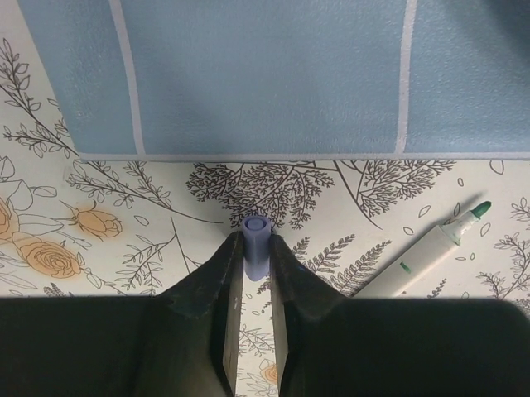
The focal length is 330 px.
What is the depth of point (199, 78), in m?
0.099
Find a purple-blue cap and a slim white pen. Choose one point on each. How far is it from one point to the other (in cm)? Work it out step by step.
Purple-blue cap: pixel (257, 227), depth ≈ 13.7 cm
Slim white pen: pixel (440, 241), depth ≈ 14.0 cm
Offset in the image plane ≈ 8.0 cm
Depth offset = 14.0 − 13.7 = 0.3 cm
Distance = √(offset in the image plane² + depth offset²) = √(8.0² + 0.3²) = 8.0 cm
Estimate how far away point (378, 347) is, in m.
0.031
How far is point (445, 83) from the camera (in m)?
0.095
